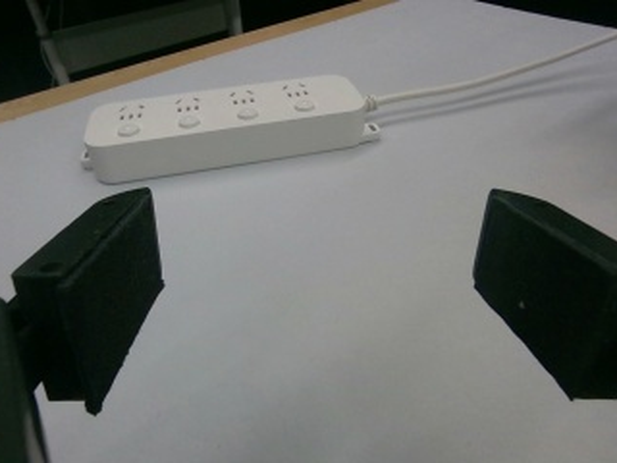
farther from camera: the spot at pixel 450,261 or the spot at pixel 390,408? Use a full sentence.
Comparing the spot at pixel 390,408 and the spot at pixel 450,261, the more distant object is the spot at pixel 450,261.
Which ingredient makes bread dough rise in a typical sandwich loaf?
Yeast
checking depth order, the spot at pixel 552,218 or the strip at 224,130 nearer the camera? Use a full sentence.
The spot at pixel 552,218 and the strip at 224,130 differ in depth, and the closer of them is the spot at pixel 552,218.
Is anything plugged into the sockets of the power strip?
No, nothing is.
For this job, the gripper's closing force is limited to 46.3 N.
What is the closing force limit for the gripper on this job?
46.3 N
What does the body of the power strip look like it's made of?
White plastic
Which sits in front relative to the camera, the spot at pixel 371,72 or the spot at pixel 191,421? Use a full sentence.
When the spot at pixel 371,72 and the spot at pixel 191,421 are compared by distance to the camera, the closer is the spot at pixel 191,421.
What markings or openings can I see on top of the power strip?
It has repeating groups of small dark slots along its top.
